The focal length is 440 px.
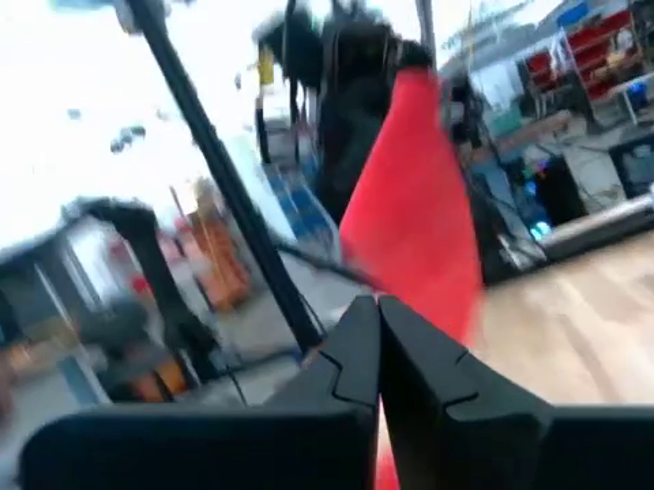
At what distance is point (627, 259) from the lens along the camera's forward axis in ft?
1.942

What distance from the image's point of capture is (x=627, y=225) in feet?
2.181

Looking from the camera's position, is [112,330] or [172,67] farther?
[112,330]

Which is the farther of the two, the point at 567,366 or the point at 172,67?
the point at 172,67

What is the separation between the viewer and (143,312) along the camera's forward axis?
251.9cm

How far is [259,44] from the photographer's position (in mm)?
387

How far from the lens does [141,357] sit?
2.303 metres

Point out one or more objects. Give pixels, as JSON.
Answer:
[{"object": "red band", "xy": [414, 204]}]

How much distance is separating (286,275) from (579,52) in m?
4.952

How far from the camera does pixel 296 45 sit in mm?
378

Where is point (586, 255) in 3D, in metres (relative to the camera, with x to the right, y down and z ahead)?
(0.397, 0.016, 0.666)

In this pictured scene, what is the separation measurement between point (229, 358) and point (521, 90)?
14.920 feet

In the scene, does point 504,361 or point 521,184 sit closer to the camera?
point 504,361

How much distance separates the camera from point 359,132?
0.333 m

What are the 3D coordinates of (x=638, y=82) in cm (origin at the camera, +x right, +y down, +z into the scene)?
(323.0, -168.9, 447.0)

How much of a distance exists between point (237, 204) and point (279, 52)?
17.42 inches

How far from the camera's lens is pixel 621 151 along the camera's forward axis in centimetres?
222.7

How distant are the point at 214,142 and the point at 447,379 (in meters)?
0.775
